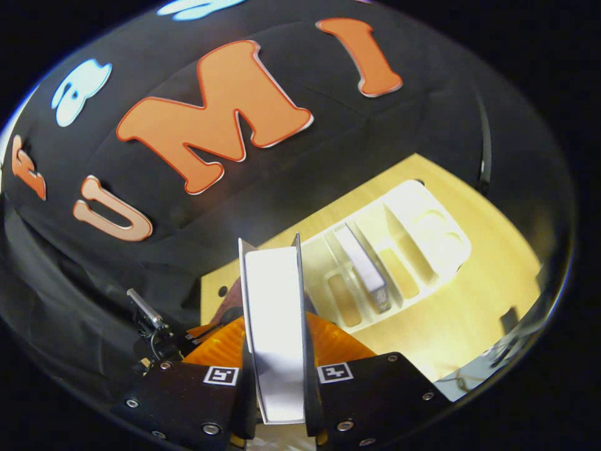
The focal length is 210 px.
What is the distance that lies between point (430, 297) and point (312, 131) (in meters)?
0.533

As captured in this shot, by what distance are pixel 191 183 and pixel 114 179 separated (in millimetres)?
204

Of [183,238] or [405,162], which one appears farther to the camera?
[405,162]

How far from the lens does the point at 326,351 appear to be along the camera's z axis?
3.33 inches

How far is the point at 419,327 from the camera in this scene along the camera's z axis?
365mm

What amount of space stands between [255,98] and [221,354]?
0.423 meters

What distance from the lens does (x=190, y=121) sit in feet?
0.965

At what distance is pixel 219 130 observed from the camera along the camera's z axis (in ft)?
1.100

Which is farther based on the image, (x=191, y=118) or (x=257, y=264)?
(x=191, y=118)

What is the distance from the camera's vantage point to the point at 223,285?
0.725 meters

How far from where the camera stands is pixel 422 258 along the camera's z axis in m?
0.370

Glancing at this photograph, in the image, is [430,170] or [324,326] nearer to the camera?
[324,326]

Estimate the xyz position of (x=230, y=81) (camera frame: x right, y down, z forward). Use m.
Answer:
(-0.111, -0.301, 0.258)

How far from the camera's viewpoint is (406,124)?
49.0 centimetres

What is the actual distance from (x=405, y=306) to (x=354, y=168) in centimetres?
46.4

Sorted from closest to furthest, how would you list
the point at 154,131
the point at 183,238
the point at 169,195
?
the point at 154,131
the point at 169,195
the point at 183,238

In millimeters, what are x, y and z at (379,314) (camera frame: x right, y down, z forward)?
(208, 251, 438)

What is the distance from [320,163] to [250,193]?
8.26 inches

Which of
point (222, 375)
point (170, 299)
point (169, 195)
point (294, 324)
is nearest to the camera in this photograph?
point (222, 375)

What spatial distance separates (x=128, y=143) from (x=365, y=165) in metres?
0.643

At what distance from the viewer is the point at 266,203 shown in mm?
574

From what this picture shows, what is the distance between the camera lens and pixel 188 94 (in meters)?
0.249

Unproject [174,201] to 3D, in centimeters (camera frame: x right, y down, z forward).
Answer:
(-31.2, -7.2, 43.1)
